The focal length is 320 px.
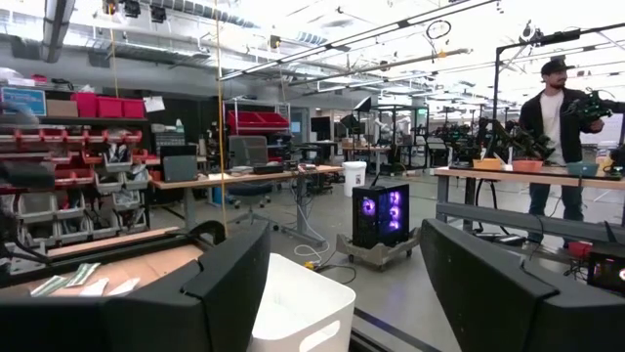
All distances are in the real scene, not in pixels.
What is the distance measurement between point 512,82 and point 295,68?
3.030m

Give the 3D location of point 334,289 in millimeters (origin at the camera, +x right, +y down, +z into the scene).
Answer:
(27, 143, 401)

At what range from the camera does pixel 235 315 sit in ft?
0.241

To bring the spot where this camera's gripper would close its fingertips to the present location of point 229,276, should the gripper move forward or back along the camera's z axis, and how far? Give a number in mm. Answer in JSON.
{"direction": "back", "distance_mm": 41}

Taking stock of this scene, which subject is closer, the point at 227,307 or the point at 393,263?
the point at 227,307

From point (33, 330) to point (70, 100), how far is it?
209.6 centimetres

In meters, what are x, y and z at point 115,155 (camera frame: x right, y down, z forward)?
(-1.080, -0.116, 1.714)

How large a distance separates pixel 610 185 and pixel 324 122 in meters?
3.504

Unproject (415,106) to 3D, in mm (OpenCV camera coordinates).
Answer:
(1600, -1114, 4953)

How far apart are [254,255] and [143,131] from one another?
6.668ft

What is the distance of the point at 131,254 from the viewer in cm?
73.8

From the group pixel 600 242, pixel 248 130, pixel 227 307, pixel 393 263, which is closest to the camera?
pixel 227 307

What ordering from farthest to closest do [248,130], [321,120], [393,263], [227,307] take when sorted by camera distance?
[321,120] → [248,130] → [393,263] → [227,307]

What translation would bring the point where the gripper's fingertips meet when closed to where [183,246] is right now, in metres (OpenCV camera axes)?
(-0.346, 0.160, 0.701)

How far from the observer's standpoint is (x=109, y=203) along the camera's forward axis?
1702mm

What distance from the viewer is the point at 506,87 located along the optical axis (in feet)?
13.113

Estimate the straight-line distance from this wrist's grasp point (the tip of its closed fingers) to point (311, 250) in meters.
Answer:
2.683

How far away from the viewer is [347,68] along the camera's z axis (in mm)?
5065

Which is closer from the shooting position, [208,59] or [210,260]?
[210,260]

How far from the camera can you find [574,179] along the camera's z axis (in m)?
1.429

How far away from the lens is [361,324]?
171.6 cm

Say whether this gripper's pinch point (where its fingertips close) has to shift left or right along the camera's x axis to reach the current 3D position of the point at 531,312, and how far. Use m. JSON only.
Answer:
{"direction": "right", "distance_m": 0.030}

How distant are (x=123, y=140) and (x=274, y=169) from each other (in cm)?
112.9

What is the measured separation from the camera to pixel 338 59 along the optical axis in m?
5.048

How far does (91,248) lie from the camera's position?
69.7 centimetres

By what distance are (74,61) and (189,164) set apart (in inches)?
142.20

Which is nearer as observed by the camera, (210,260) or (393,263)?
(210,260)
